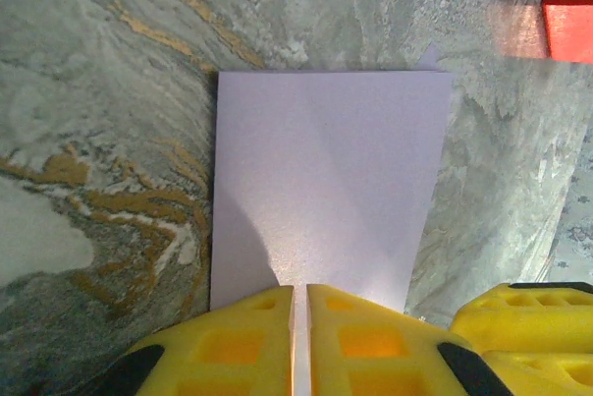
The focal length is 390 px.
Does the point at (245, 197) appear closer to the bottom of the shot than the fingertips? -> No.
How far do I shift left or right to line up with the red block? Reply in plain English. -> Close to 13.0 centimetres to the right.
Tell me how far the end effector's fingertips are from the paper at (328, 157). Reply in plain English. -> I estimate 3.6 centimetres.
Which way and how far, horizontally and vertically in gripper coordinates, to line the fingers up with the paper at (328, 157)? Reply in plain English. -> Move 0.7 centimetres to the right and 3.3 centimetres up.
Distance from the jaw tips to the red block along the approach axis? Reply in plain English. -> 12.9 centimetres along the approach axis.
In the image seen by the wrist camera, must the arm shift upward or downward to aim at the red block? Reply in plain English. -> Move up in the image.
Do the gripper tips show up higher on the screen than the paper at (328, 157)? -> No.
